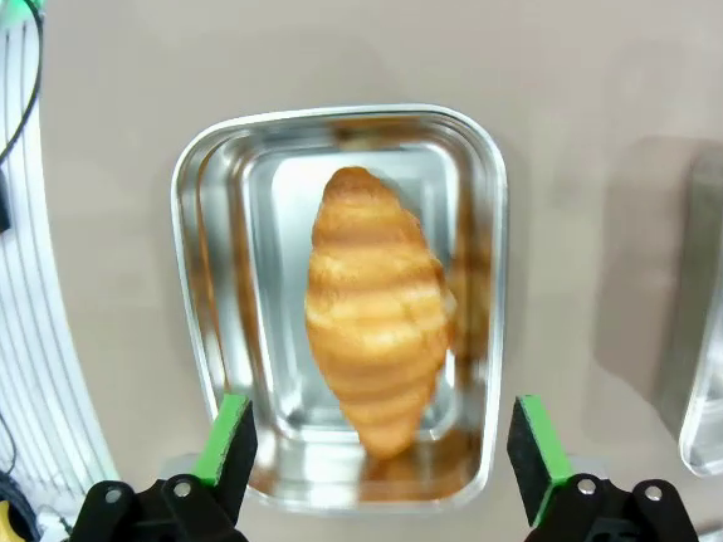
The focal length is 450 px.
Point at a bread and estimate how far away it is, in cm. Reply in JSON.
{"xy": [376, 326], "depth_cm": 18.4}
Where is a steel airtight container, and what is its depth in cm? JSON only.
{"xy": [218, 294], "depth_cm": 19.9}
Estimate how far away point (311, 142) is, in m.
0.197
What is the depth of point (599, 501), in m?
0.081
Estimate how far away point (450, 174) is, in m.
0.203
